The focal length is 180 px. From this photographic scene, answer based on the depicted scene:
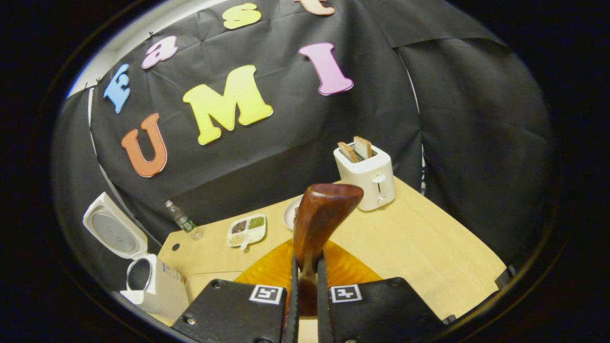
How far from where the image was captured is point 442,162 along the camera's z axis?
729 mm

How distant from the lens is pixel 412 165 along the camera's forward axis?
89.7 cm

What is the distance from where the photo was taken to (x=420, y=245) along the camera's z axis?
0.967 ft

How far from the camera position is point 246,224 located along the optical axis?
586mm

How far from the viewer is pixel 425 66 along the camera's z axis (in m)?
0.51

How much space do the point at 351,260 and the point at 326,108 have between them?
0.70 m

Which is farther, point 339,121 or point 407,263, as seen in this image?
point 339,121

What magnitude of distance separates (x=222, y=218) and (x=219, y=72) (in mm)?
800

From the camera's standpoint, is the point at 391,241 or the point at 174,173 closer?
the point at 391,241

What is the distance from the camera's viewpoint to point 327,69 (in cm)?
62.7

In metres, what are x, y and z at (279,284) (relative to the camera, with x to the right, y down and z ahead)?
(-0.015, 0.071, 0.074)

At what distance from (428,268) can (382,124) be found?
74.8cm

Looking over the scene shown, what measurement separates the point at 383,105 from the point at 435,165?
20.05 inches

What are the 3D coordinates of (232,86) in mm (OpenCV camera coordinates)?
(-319, -424, 609)

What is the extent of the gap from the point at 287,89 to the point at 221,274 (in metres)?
0.81

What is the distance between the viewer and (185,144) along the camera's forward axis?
0.62m

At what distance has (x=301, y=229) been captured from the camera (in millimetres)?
90

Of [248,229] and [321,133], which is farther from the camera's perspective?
[321,133]

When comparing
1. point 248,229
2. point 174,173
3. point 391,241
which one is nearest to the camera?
point 391,241

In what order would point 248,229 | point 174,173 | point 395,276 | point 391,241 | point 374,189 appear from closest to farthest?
point 395,276, point 391,241, point 374,189, point 248,229, point 174,173

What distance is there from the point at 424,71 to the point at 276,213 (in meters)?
1.03

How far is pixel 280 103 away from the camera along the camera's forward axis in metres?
0.66

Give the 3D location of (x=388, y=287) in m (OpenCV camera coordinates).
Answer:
(0.041, 0.065, 0.057)
